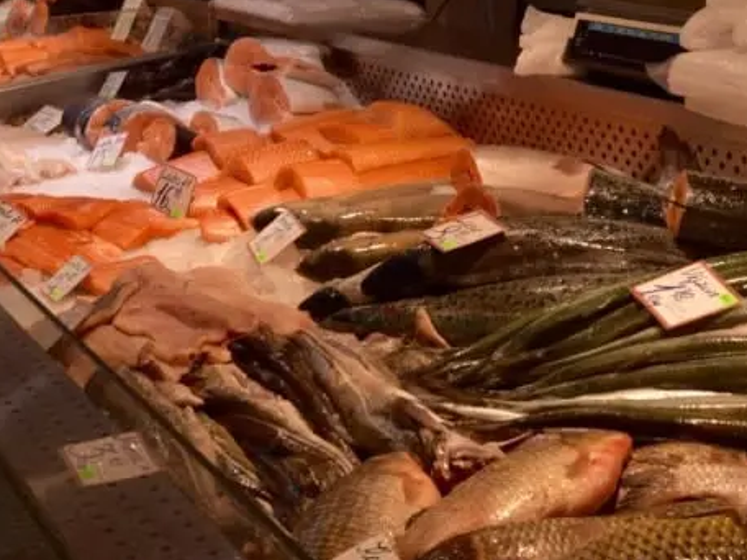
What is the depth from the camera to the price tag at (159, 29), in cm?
444.9
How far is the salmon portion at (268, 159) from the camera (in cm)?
315.4
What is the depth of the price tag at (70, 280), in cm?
258.8
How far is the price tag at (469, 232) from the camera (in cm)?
234.8
